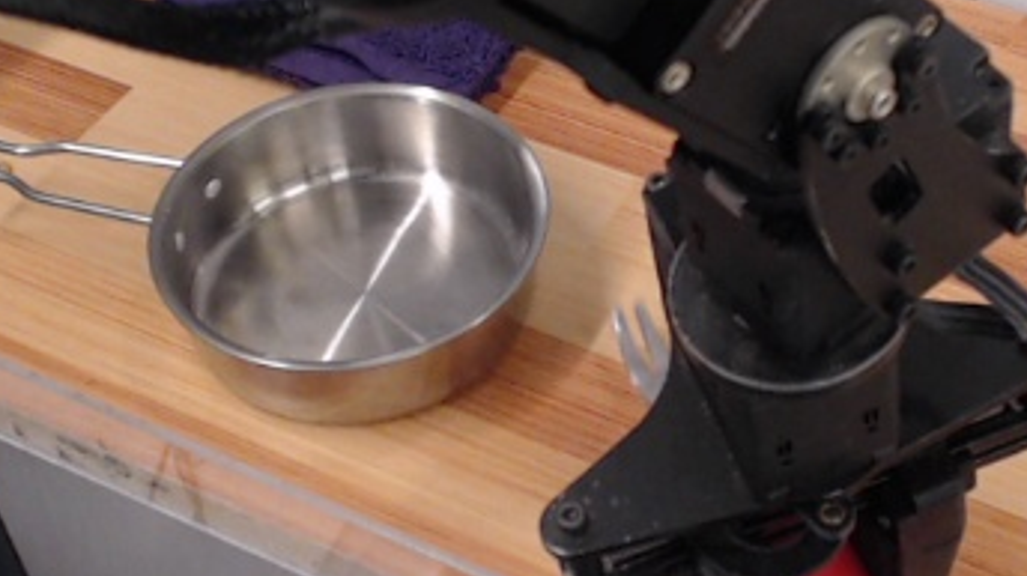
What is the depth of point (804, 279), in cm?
26.5
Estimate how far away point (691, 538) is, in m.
0.33
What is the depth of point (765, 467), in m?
0.31
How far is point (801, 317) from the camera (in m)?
0.27
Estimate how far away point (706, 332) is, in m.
0.29
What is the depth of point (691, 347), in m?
0.29
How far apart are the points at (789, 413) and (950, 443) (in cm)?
5.2
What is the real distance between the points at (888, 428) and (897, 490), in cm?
2.7
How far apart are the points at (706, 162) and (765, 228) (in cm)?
1.4
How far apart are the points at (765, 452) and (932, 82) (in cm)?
8.9
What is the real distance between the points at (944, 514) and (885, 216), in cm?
10.5
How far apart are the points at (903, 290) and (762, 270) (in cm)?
2.1
